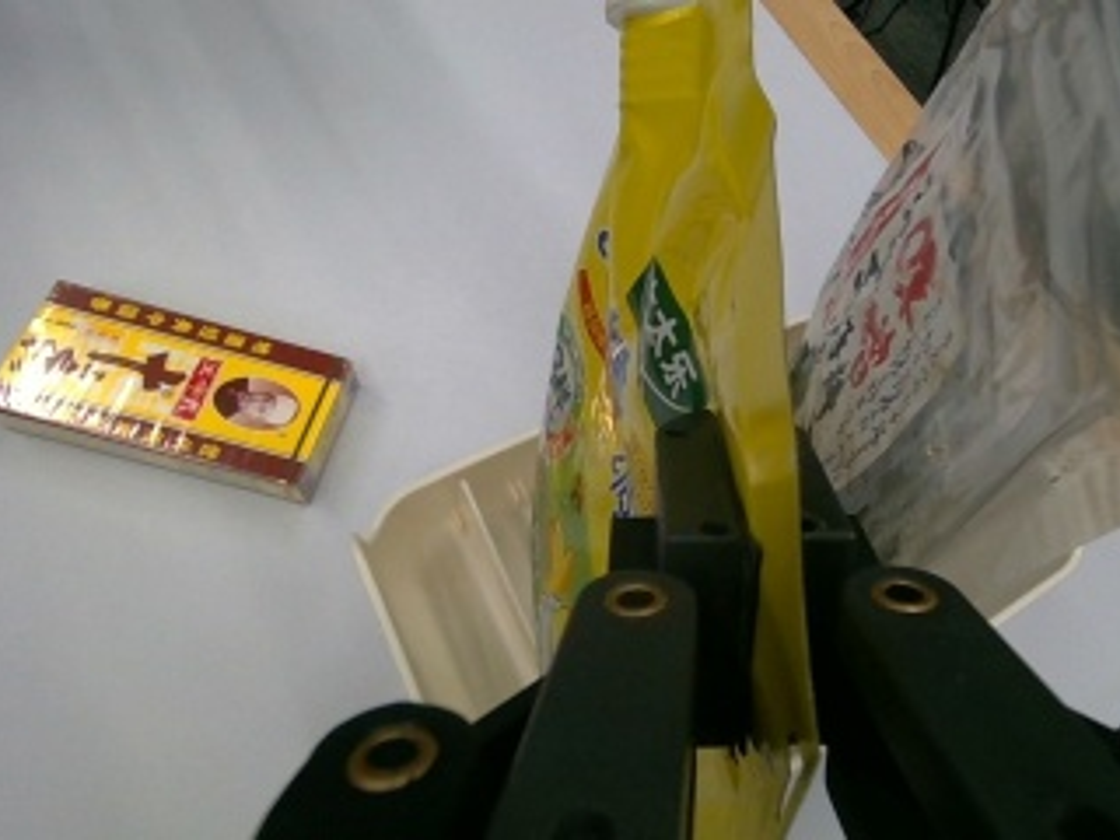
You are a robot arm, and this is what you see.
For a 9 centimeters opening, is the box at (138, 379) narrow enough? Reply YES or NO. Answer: YES
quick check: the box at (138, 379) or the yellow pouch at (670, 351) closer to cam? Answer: the yellow pouch
